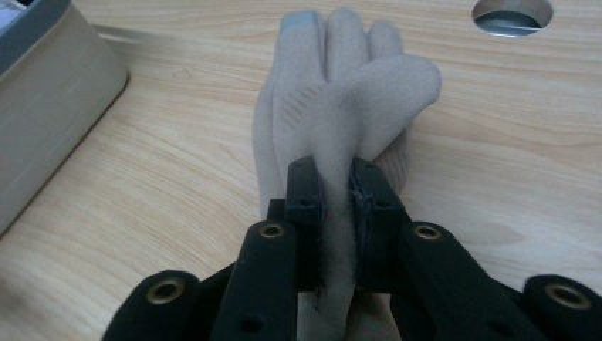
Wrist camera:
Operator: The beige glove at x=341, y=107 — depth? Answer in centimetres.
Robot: 11.9
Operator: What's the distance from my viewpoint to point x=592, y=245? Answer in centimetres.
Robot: 14.5
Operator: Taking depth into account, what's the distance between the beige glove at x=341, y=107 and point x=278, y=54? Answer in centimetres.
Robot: 6.2
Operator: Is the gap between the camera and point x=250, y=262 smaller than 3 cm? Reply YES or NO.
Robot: NO.
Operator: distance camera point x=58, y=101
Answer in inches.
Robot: 9.3
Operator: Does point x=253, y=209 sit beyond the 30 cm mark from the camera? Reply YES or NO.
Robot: NO.
